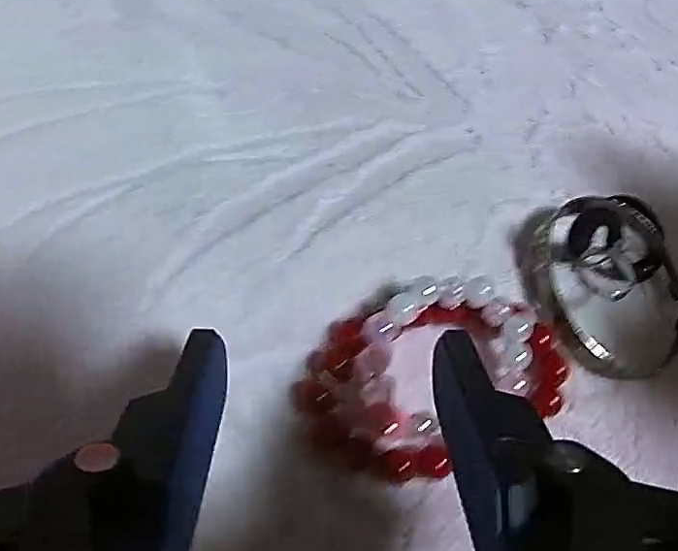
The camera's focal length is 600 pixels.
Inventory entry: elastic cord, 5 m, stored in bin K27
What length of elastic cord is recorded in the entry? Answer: 5 m
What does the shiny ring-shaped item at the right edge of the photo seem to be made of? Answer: Silver-coloured metal
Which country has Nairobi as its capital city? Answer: Nairobi is the capital of Kenya.
Please compare the spot at x=131, y=72 and the spot at pixel x=382, y=273 and say which is nearer to the camera. Answer: spot at pixel x=382, y=273
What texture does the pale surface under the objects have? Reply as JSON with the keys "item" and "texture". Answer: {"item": "pale surface", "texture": "creased and wrinkled"}
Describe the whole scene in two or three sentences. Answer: Two dark gripper jaws reach in from the bottom of the photo over a pale, creased surface. Between and behind them lie rings of shiny red and pale beads, one resting on the other. A shiny silver-coloured ring-shaped item with a dark part sits at the right edge.
